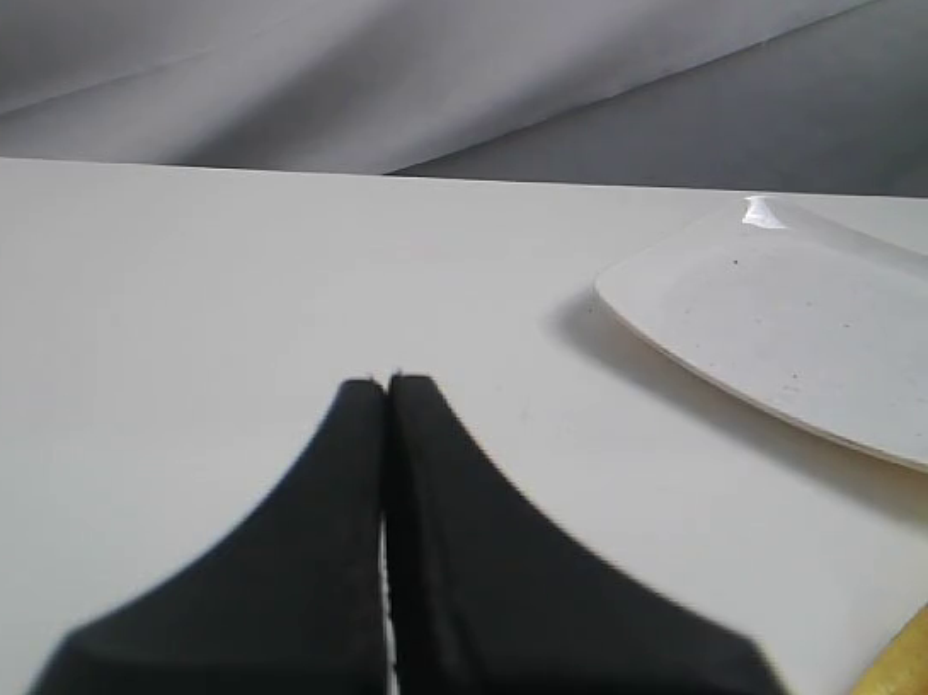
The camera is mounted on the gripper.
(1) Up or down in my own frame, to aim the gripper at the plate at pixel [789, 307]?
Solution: Go down.
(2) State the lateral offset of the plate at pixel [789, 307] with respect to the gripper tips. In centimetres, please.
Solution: I'd say 23.5 centimetres right.
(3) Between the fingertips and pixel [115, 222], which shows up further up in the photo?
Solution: In the photo, pixel [115, 222] appears further up.
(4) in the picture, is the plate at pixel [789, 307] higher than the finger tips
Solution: Yes.
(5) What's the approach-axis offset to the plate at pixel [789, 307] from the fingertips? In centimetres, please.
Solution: 34.5 centimetres or so.
